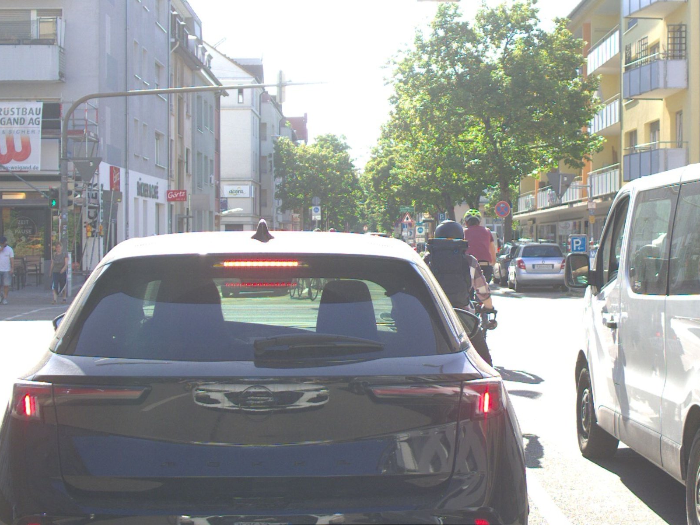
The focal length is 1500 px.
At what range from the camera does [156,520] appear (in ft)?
14.7

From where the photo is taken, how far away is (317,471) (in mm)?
4499

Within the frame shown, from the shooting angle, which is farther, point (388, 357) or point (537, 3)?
point (537, 3)

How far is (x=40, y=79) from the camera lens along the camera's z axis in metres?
46.0

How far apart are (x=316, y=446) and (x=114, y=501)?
64 cm

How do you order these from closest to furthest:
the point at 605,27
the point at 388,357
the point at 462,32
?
the point at 388,357
the point at 462,32
the point at 605,27

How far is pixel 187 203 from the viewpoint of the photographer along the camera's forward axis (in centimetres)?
6651

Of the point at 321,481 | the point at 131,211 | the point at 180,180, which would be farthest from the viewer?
the point at 180,180

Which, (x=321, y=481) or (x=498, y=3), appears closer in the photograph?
(x=321, y=481)

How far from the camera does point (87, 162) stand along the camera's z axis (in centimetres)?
4688

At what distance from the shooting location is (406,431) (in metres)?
4.56

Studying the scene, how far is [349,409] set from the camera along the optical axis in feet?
14.9

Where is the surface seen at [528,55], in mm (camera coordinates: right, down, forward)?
(6363, -7350, 53445)

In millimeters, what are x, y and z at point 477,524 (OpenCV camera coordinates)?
(396, 805, 4636)

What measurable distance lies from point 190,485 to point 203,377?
33 cm

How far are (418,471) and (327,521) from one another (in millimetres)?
327

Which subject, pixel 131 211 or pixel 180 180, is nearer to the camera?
pixel 131 211

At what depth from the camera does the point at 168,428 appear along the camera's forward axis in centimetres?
445

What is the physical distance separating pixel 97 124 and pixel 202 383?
141 feet

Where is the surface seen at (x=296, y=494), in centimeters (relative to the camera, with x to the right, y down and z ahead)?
(-15, 67, 434)

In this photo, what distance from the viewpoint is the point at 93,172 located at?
46835 millimetres

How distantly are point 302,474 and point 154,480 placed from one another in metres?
0.45

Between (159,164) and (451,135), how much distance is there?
37.5ft
